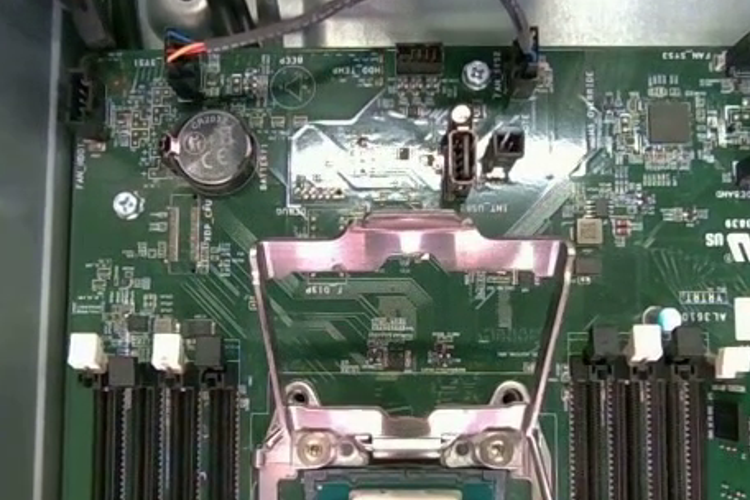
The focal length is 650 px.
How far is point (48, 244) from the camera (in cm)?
16.9
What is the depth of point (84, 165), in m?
0.18
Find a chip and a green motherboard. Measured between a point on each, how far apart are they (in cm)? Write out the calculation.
Chip: at (668, 115), depth ≈ 17.5 cm
Green motherboard: at (716, 206), depth ≈ 17.4 cm
Gap across the image ≈ 2.8 cm
Depth gap = 17.5 - 17.4 = 0.1 cm
Total distance = √(gap across the image² + depth gap²) = √(2.8² + 0.1²) = 2.8 cm
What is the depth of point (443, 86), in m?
0.18
